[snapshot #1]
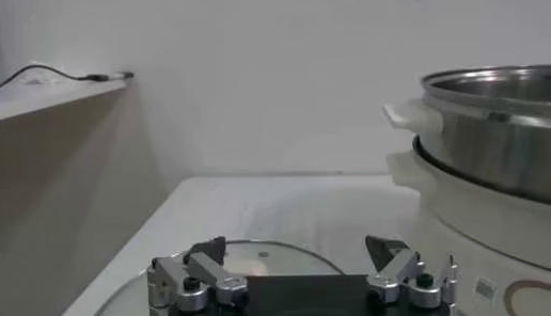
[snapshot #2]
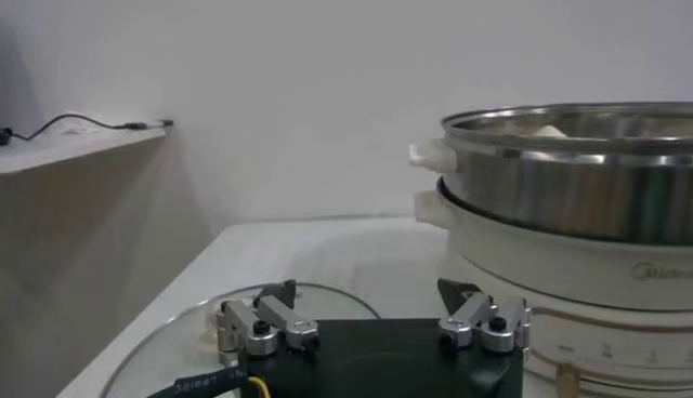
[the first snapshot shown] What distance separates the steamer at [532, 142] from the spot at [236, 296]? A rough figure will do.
Approx. 23 cm

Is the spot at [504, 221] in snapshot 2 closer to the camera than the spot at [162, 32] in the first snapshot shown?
Yes

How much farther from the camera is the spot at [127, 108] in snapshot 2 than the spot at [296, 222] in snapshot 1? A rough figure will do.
15 cm

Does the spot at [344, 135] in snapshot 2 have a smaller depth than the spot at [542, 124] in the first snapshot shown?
No

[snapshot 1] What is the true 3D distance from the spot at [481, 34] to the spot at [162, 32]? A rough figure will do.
Approx. 58 cm

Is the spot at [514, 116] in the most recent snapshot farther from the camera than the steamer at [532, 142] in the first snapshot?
Yes

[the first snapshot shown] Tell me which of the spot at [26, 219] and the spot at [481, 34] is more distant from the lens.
The spot at [26, 219]

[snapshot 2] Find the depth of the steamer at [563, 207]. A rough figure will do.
Approx. 26 cm

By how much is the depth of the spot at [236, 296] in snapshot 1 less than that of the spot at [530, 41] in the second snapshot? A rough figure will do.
45 cm

